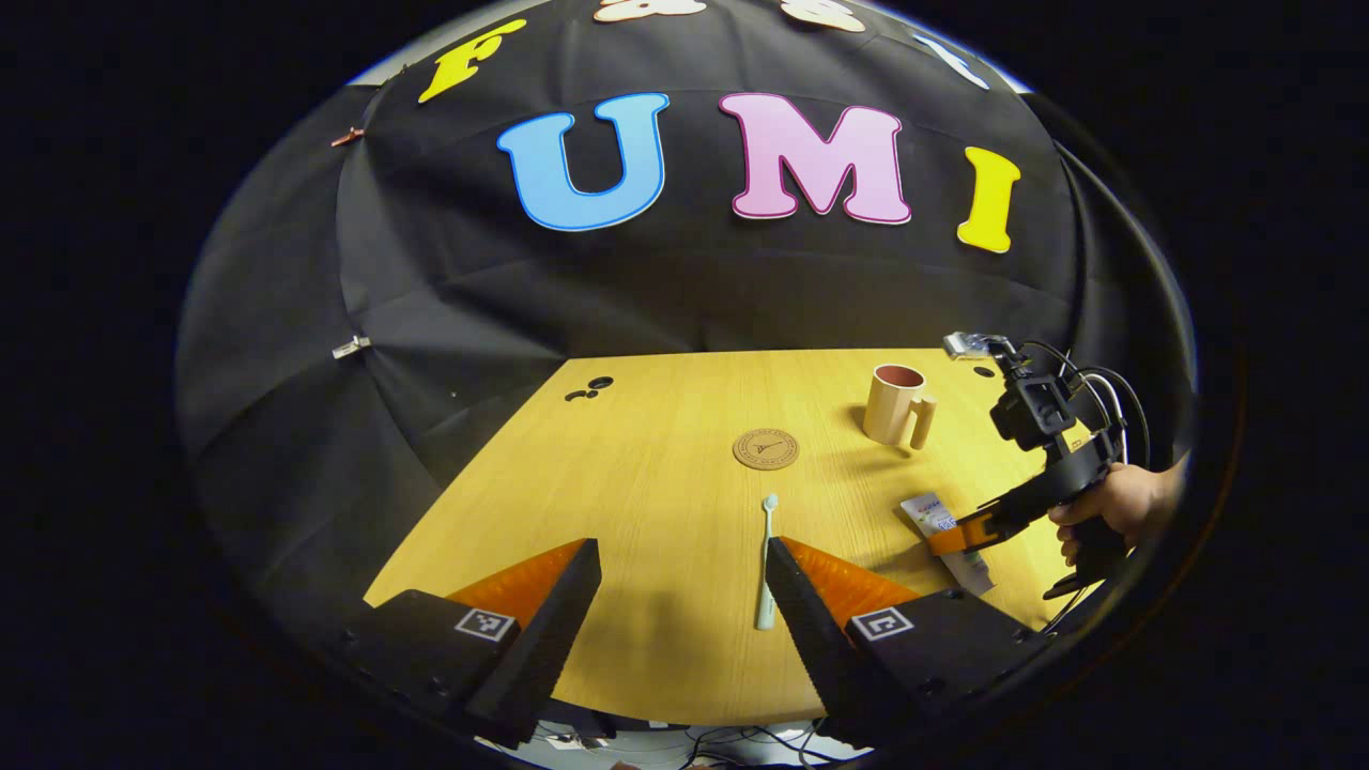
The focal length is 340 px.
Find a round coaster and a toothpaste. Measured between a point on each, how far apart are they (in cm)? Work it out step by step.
Round coaster: pixel (767, 447), depth: about 44.4 cm
Toothpaste: pixel (924, 509), depth: about 28.5 cm
Offset across the image: about 16.2 cm
Depth offset = 44.4 - 28.5 = 15.9 cm
Total distance = sqrt(offset across the image^2 + depth offset^2) = sqrt(16.2^2 + 15.9^2) = 22.7 cm
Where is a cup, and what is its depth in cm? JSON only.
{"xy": [901, 402], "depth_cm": 38.0}
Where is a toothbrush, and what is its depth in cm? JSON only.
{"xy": [772, 501], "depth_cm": 35.5}
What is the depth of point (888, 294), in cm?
59.3
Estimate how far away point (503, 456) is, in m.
0.46
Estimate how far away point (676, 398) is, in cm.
58.5
